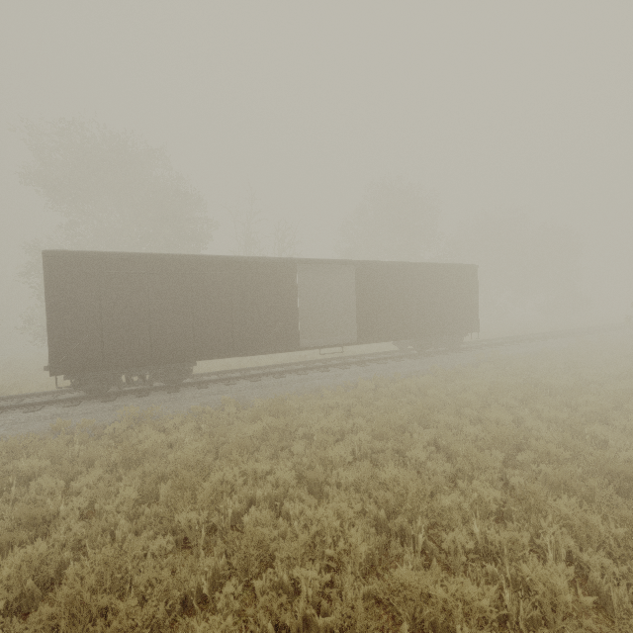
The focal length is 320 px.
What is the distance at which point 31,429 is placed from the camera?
8.64 meters

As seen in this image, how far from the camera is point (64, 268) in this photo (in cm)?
941

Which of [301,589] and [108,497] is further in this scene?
[108,497]

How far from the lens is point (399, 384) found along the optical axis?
11570 mm

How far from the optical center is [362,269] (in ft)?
45.8

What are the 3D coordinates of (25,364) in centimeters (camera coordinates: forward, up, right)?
(2191, -332, -2016)

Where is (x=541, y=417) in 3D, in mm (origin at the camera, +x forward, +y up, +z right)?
(8430, -2700, 5993)

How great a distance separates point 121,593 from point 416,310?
1407 cm

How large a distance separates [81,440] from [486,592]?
944 cm

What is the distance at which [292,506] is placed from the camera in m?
5.16

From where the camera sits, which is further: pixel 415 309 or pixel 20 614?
pixel 415 309

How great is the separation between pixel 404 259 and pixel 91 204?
91.8ft

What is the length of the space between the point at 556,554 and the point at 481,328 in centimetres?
3188

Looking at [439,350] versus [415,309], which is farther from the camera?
[439,350]

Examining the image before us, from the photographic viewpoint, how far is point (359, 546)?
3889 millimetres

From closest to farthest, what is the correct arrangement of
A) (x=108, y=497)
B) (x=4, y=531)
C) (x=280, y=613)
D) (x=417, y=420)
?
(x=280, y=613) → (x=4, y=531) → (x=108, y=497) → (x=417, y=420)

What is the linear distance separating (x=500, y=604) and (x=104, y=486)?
22.3 ft

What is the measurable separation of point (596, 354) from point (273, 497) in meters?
18.7

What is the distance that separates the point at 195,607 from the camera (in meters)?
3.65

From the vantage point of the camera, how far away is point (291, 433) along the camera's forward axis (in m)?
8.16

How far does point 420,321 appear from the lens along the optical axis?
1550cm

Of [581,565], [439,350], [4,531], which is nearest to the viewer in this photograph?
[581,565]
